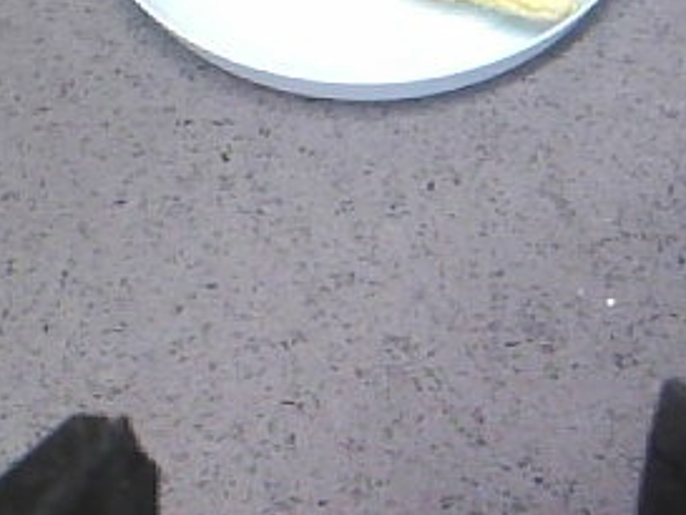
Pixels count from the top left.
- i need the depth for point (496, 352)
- 32.8 cm
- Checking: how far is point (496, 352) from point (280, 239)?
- 7.0 cm
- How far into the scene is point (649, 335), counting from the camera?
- 32.9 cm
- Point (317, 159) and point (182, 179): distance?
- 4.0 cm
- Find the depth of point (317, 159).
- 36.4 cm
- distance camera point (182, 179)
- 36.2 cm
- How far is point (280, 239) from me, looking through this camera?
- 35.0 cm
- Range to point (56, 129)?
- 37.4 cm
